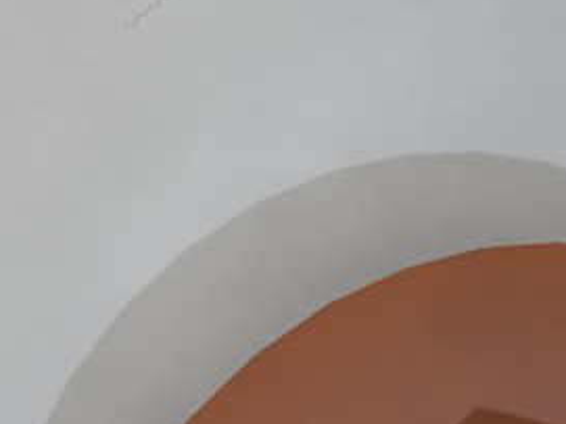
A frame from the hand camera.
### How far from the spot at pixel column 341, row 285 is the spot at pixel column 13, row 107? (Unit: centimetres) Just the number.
8.2

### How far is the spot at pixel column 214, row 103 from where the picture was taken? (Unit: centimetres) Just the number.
15.9

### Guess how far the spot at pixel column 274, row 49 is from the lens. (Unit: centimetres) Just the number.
16.1

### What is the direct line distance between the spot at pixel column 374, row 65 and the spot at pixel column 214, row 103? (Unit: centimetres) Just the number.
3.9

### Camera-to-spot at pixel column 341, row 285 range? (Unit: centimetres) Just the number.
16.5

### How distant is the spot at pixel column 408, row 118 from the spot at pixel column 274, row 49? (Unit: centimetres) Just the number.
3.6

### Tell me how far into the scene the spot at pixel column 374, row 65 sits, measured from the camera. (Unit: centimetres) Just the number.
16.5

